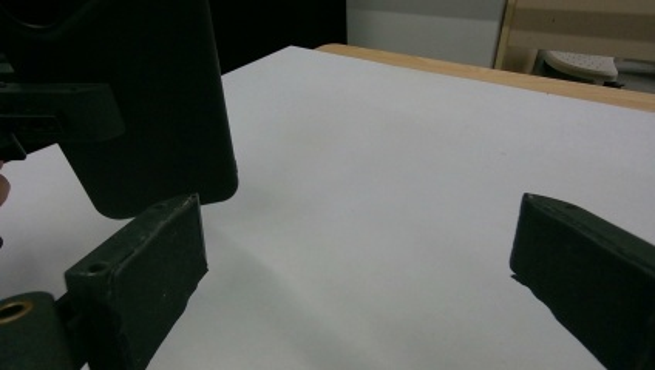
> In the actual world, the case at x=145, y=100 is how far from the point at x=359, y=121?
24.2 cm
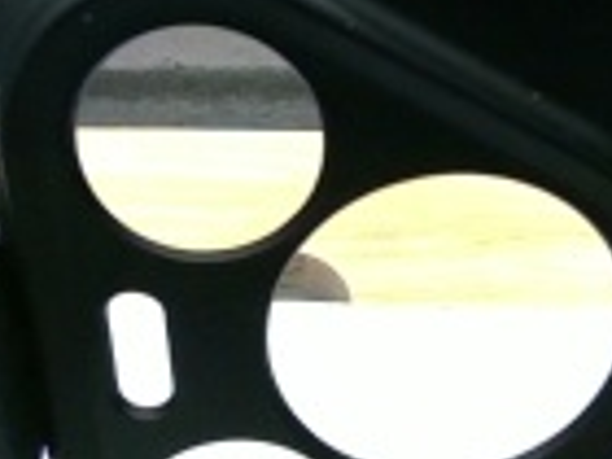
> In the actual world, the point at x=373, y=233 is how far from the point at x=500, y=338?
6.2 cm
